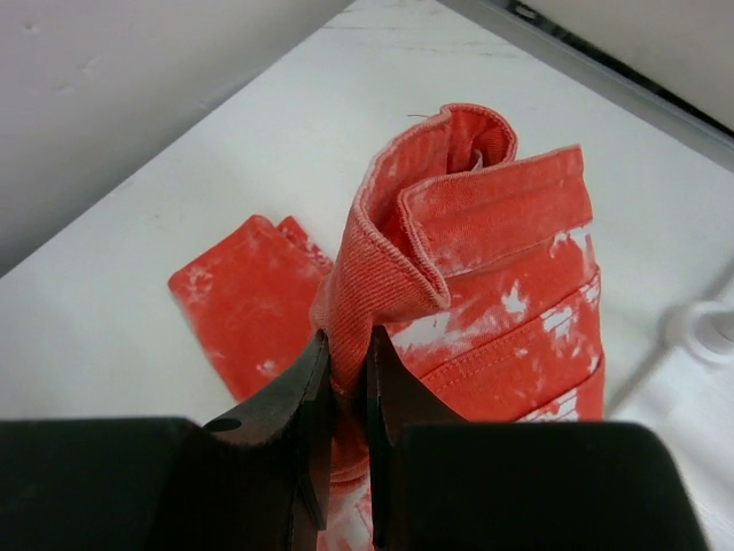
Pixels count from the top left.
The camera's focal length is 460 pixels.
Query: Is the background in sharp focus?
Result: It looks soft and blurry.
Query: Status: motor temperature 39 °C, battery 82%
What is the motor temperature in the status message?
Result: The motor temperature is 39 °C.
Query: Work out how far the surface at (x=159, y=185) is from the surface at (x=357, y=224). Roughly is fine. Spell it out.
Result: forty-nine centimetres
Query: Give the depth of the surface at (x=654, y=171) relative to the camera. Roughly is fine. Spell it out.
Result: forty-six centimetres
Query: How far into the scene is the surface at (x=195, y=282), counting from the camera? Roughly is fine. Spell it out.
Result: forty-six centimetres
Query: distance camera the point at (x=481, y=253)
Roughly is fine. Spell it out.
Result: seventeen centimetres
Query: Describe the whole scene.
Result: Two dark gripper fingers are pinching a piece of red fabric with pale, worn-looking patches and stitched seams. The fabric is bunched up at the grip and spreads out over a plain white surface. There is a pale wall-like surface at the upper left and a white fixture at the right edge.
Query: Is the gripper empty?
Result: No, it's pinching red fabric.
